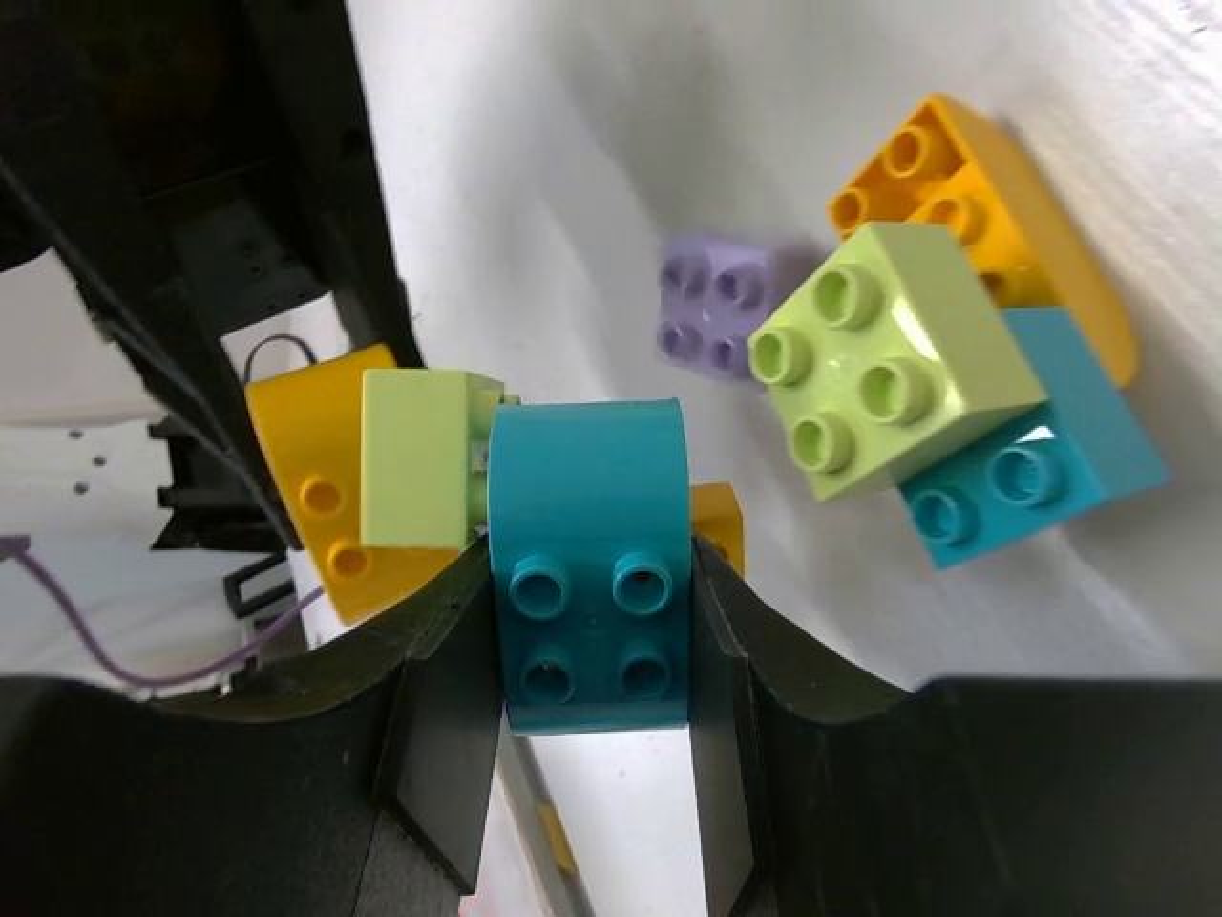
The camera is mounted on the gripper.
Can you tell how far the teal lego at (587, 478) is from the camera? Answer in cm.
11.7 cm
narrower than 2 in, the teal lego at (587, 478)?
yes
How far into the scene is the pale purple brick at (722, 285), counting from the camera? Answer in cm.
18.4 cm
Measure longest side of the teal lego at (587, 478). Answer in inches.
2.2 in
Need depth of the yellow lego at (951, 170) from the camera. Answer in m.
0.136 m
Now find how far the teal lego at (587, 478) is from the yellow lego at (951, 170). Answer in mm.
88 mm
